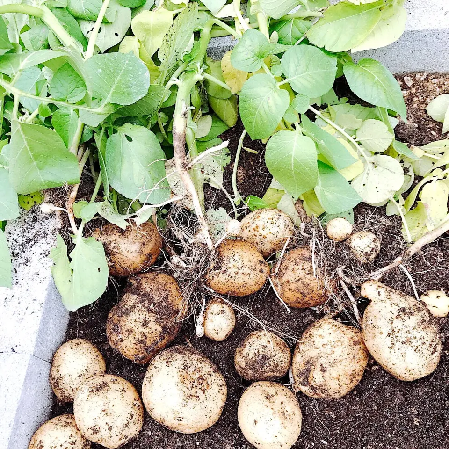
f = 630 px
How wide should I open the fingers to get around the green leaf at (80,271)? Tell me briefly.
Answer: Edge to edge, the green leaf at (80,271) spans 55mm.
How wide should I open the fingers to get around the dirt-covered potato at (399,332)? Tell me briefly.
Answer: Edge to edge, the dirt-covered potato at (399,332) spans 67mm.
What's the z-distance of the dirt-covered potato at (399,332) from the camera? Tell me briefly.
Answer: From where the picture was taken, the dirt-covered potato at (399,332) is about 594mm away.
Length of the dirt-covered potato at (399,332)? Tell me briefly.
Answer: The overall length of the dirt-covered potato at (399,332) works out to 104mm.
What distance is the green leaf at (80,271) from the camera at? Tell me briefly.
Answer: Measured from the camera, the green leaf at (80,271) is 613mm away.
